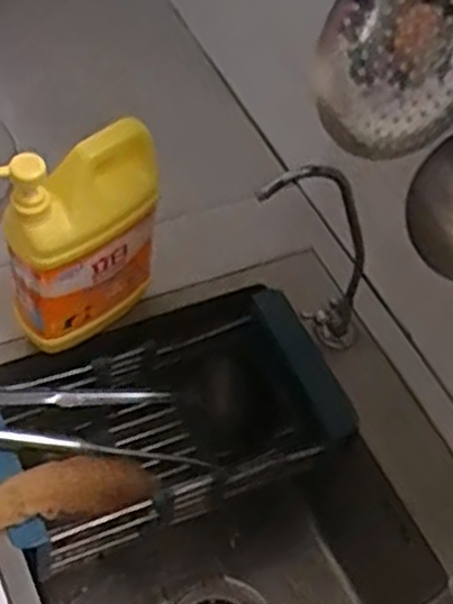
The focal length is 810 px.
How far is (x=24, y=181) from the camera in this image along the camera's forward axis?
0.650 meters

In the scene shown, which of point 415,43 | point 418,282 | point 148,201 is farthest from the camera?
point 418,282

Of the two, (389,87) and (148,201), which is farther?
(148,201)

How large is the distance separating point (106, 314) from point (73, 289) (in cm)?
8.5

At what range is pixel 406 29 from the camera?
0.649 m

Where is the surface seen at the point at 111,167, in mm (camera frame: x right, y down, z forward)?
(-99, -112, 719)

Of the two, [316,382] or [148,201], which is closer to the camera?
[148,201]

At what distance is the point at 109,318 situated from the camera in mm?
845

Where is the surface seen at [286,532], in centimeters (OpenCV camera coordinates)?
(7.3, 27.7, 95.8)

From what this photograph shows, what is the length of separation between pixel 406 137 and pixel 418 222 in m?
0.116

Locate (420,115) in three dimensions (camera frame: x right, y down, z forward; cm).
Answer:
(14.0, -13.3, 65.0)

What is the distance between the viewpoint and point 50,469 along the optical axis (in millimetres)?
728

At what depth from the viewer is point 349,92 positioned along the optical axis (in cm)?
67.8

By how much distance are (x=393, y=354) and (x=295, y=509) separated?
232 mm

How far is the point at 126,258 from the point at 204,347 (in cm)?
17.7

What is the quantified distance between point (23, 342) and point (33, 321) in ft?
0.259

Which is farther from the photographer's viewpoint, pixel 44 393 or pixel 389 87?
pixel 44 393

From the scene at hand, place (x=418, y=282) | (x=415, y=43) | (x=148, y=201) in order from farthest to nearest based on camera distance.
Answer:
(x=418, y=282) > (x=148, y=201) > (x=415, y=43)

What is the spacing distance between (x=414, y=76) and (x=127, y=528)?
471 mm

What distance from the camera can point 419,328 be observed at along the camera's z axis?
86.3 cm

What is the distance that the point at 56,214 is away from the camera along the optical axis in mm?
690

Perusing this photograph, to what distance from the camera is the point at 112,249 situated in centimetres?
75.8

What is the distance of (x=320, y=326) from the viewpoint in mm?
858
